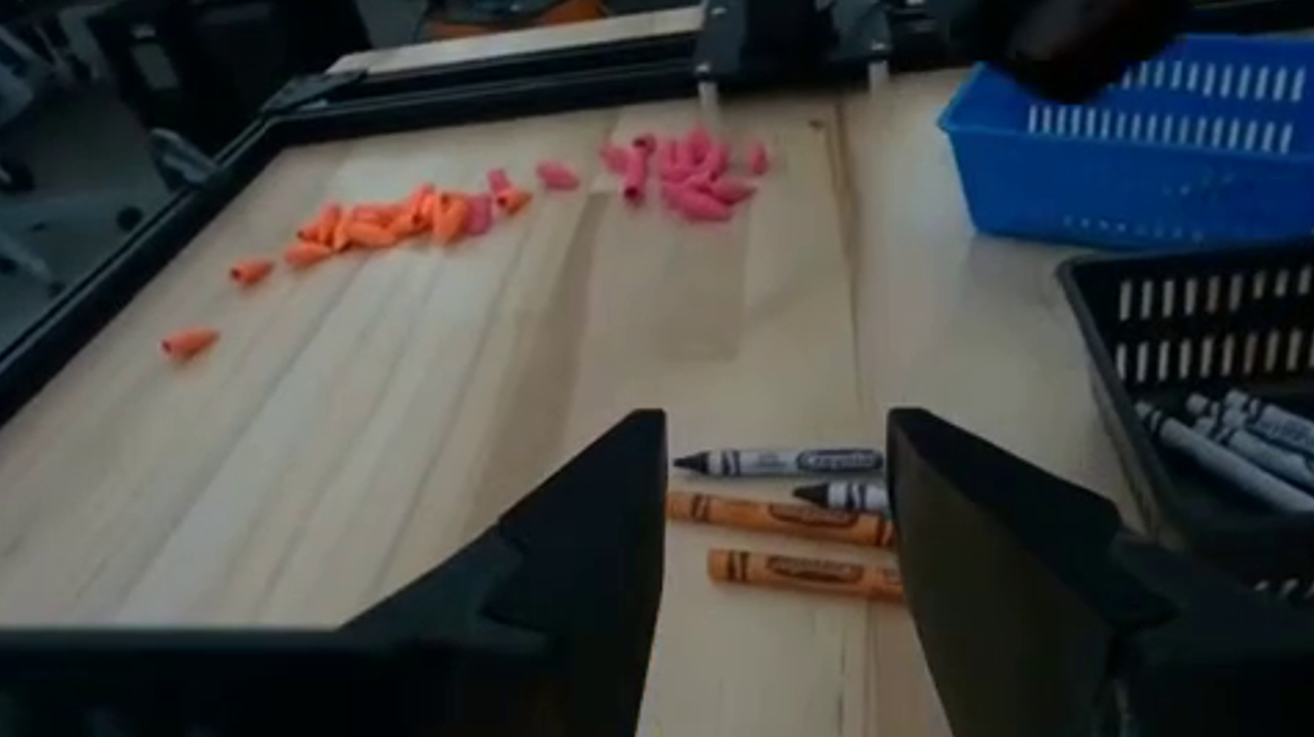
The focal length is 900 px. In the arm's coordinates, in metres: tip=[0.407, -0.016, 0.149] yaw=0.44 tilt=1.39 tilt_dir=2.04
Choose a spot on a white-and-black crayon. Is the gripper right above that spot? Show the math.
White-and-black crayon: pixel (1182, 440)
Where the gripper would land: below the image
Error right in the image ≈ 0.118 m
Error up in the image ≈ 0.131 m
Image right, in the arm's axes = (cos(yaw), sin(yaw)) = (cos(0.44), sin(0.44)) = (0.905, 0.426)
Image up, in the arm's axes = (-sin(yaw), cos(yaw)) = (-0.426, 0.905)
Move = error right × image right + error up × image up = 0.118 × (0.905, 0.426) + 0.131 × (-0.426, 0.905) = (0.051, 0.169) m
New position = tip + move = (0.407, -0.016) + (0.051, 0.169) = (0.458, 0.153) m
Distance to move = √(0.051² + 0.169²) = 0.177 m
Lined up (within 0.02 m)? 0.177 ≥ 0.02, so no
